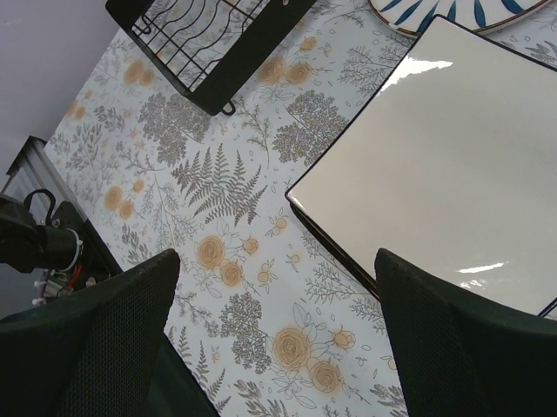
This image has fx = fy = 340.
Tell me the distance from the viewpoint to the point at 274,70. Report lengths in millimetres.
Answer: 425 millimeters
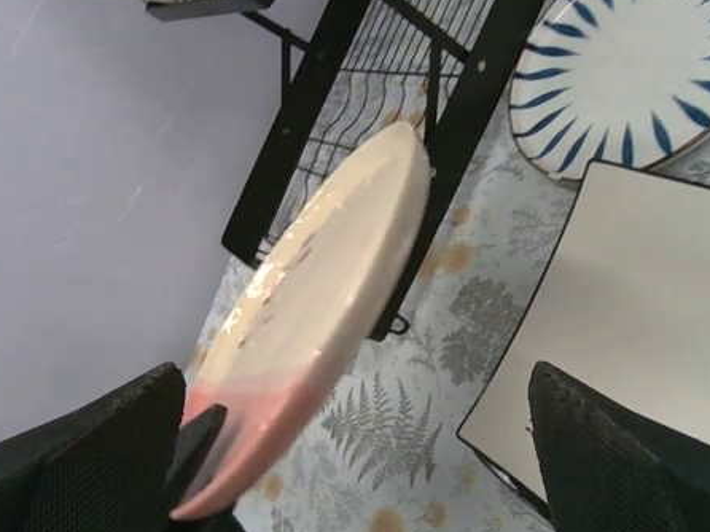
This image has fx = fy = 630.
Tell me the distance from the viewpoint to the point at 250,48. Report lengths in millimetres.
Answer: 870 millimeters
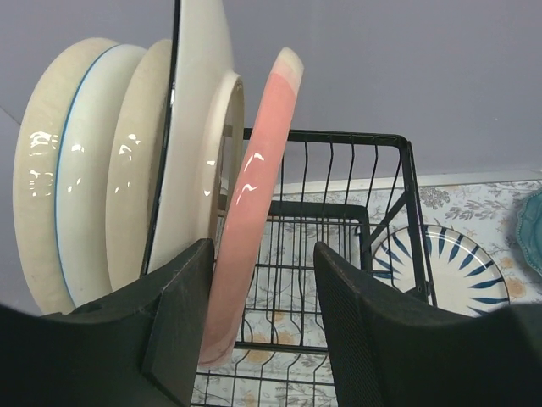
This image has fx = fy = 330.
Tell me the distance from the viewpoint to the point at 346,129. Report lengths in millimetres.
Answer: 475 millimeters
